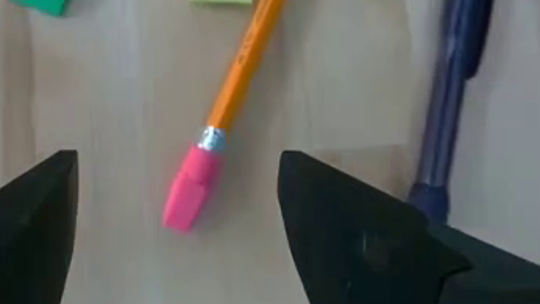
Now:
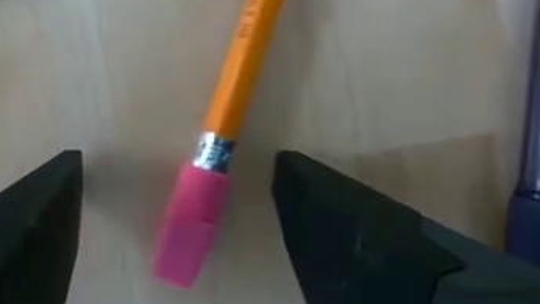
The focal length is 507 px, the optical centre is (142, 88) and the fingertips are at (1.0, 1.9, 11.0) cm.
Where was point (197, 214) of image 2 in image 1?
[198, 180]
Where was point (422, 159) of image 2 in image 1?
[352, 159]
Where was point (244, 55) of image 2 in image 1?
[239, 75]
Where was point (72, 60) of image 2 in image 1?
[117, 68]
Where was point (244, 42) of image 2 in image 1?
[240, 66]
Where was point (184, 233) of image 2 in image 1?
[189, 193]
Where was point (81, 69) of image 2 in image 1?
[123, 75]
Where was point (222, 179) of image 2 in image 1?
[218, 158]
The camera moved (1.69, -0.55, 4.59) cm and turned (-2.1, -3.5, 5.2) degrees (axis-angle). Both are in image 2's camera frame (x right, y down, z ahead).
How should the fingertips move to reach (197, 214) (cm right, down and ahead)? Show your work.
Match in image 1: (198, 180)
Lens distortion: small
Corrected for the turn = (198, 180) rotated by (2.1, 3.5, -5.2) degrees = (236, 155)
Disparity in y = 155 - 214 = -59 px
Pixels from centre = 155 - 88 = 67 px
Depth = (focal length * move down - pixels from centre * move ahead) / disparity = (507 * (-0.55) - 67 * 4.59) / (-59) = (-278.85 - 307.53) / (-59) = -586.38 / (-59) = 9.9 cm
Right of the camera = (x - centre x) * depth / focal length = (197 - 142) * 9.9 / 507 = 1.1 cm
Down from the camera = (y - centre y) * depth / focal length = (214 - 88) * 9.9 / 507 = 2.5 cm
From the fingertips = (right, down, depth) - fingertips = (1.1, 2.5, 9.9) - (1.0, 1.9, 11.0) = (0.1, 0.6, -1.1) cm
Between the fingers? yes
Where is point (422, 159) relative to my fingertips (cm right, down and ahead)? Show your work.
Match in image 1: (352, 159)
Lens distortion: small
Corrected for the turn = (352, 159) rotated by (2.1, 3.5, -5.2) degrees = (393, 121)
Disparity in y = 121 - 159 = -38 px
Pixels from centre = 121 - 88 = 33 px
Depth = (focal length * move down - pixels from centre * move ahead) / disparity = (507 * (-0.55) - 33 * 4.59) / (-38) = (-278.85 - 151.47) / (-38) = -430.32 / (-38) = 11.3 cm
Right of the camera = (x - centre x) * depth / focal length = (422 - 142) * 11.3 / 507 = 6.2 cm
Down from the camera = (y - centre y) * depth / focal length = (159 - 88) * 11.3 / 507 = 1.6 cm
From the fingertips = (right, down, depth) - fingertips = (6.2, 1.6, 11.3) - (1.0, 1.9, 11.0) = (5.2, -0.3, 0.3) cm
Between the fingers? no
